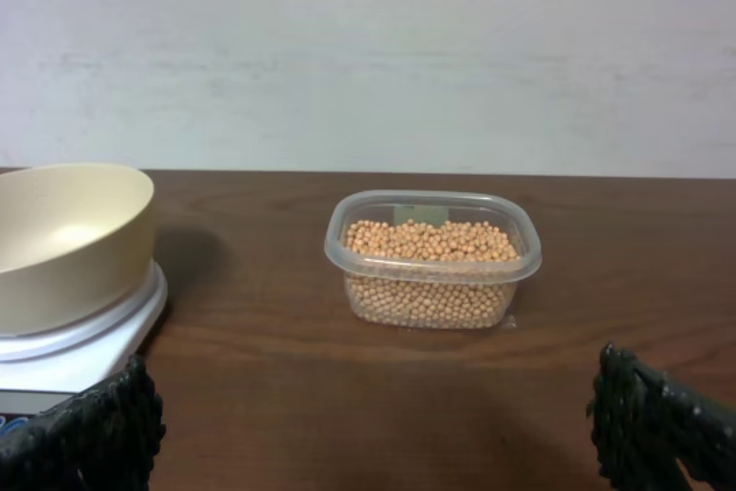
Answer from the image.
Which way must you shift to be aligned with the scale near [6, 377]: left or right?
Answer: Left for the scale near [6, 377].
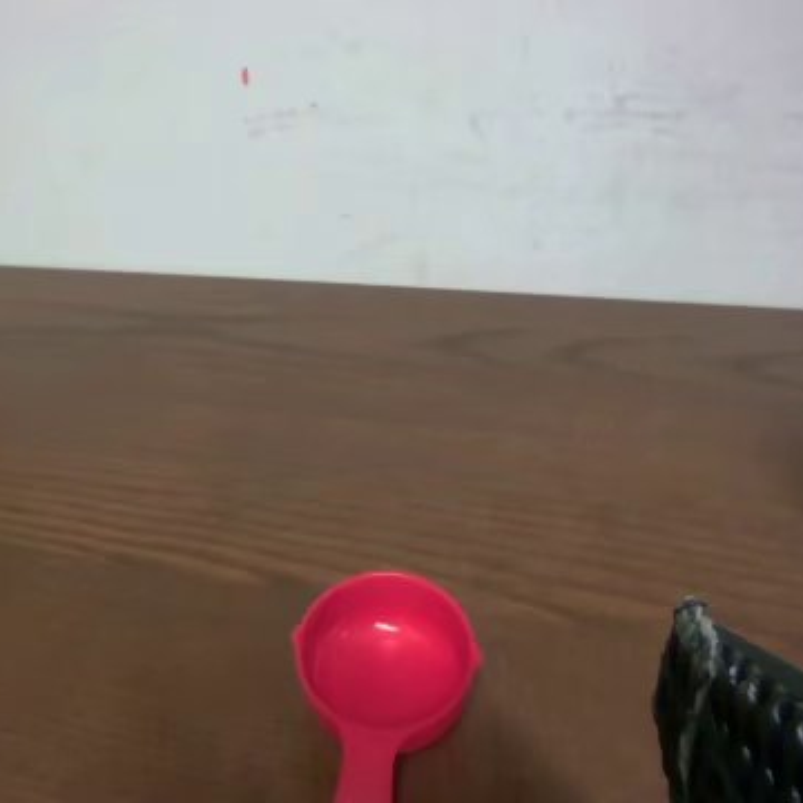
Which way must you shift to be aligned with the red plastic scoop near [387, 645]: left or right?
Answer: Right for the red plastic scoop near [387, 645].
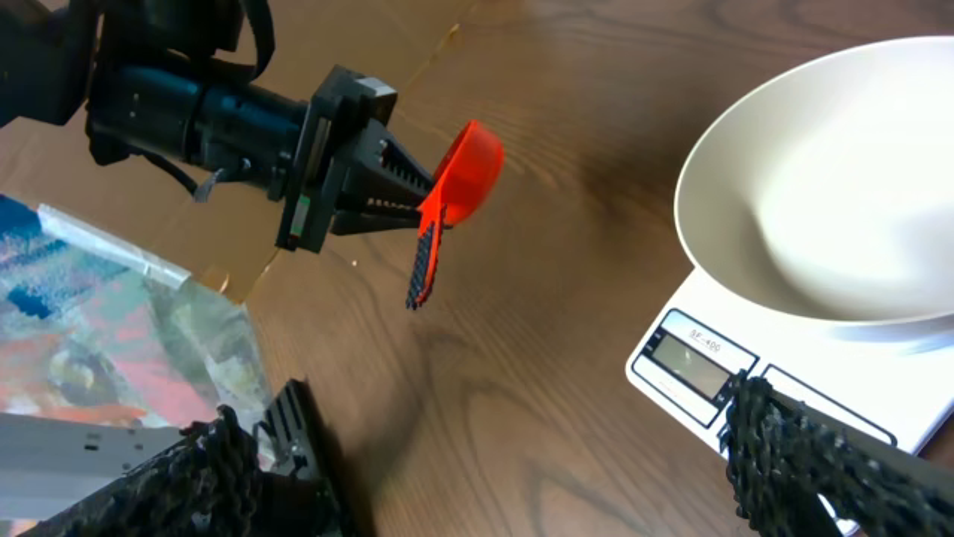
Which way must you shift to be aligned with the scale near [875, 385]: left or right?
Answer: Right for the scale near [875, 385].
